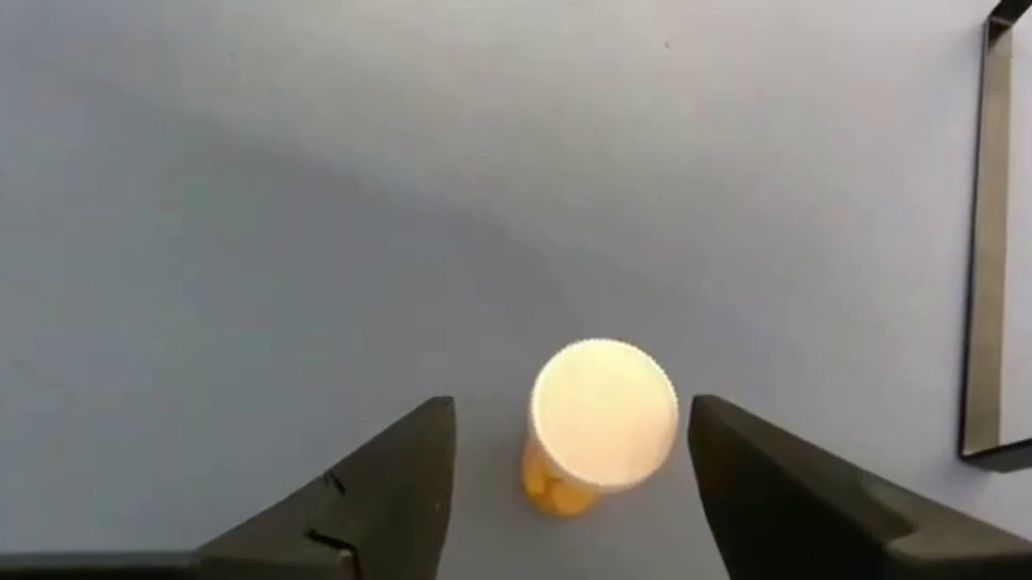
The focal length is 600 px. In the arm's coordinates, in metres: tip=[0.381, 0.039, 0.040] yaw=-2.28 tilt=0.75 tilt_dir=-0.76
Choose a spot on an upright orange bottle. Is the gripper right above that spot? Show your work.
Upright orange bottle: at (594, 426)
Going straight down, the gripper lands at: (588, 425)
Gap right in the picture ≈ 0.001 m
Gap up in the picture ≈ -0.002 m
Picture right, in the arm's axes = (cos(yaw), sin(yaw)) = (cos(-2.28), sin(-2.28)) = (-0.651, -0.759)
Picture up, in the arm's axes = (-sin(yaw), cos(yaw)) = (0.759, -0.651)
Move = gap right × picture right + gap up × picture up = 0.001 × (-0.651, -0.759) + (-0.002) × (0.759, -0.651) = (-0.002, 0.001) m
New position = tip + move = (0.381, 0.039) + (-0.002, 0.001) = (0.379, 0.040) m
Length of the move = √((-0.002)² + 0.001²) = 0.002 m
Lined up (within 0.02 m)? 0.002 < 0.02, so yes
